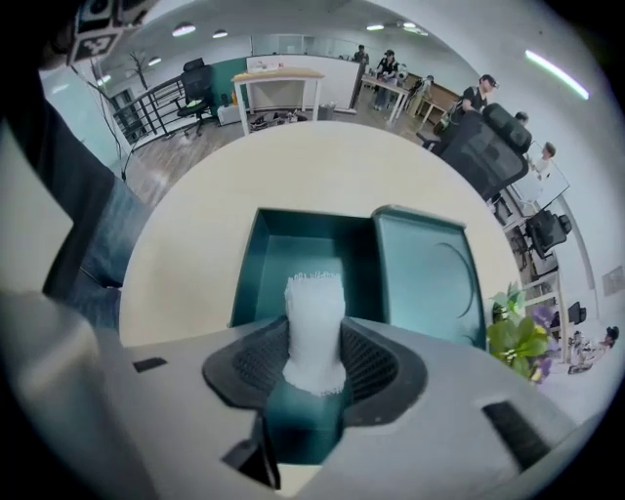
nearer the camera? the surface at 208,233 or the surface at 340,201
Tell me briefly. The surface at 208,233 is closest.
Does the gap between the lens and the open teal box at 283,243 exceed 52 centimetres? nope
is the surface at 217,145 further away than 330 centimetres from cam nope
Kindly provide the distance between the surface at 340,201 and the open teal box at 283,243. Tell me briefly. roughly 12.4 centimetres
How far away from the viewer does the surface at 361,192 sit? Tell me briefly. Roughly 26.8 centimetres from the viewpoint.
